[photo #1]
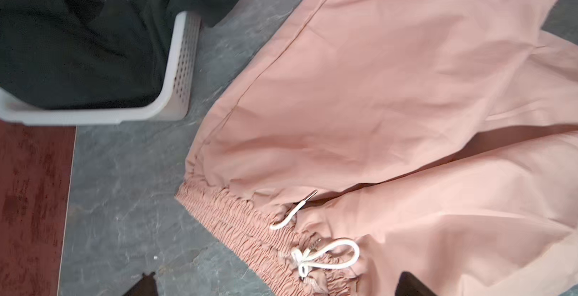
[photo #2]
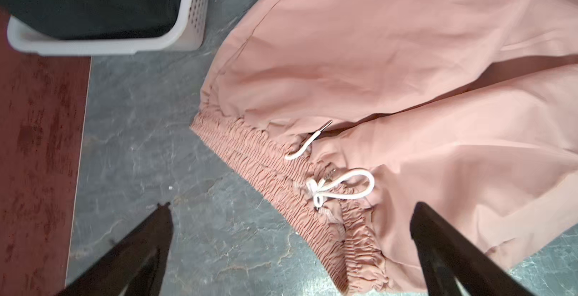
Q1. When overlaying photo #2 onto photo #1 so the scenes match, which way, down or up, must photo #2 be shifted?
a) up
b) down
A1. b) down

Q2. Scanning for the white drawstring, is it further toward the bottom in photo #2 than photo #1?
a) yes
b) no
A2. b) no

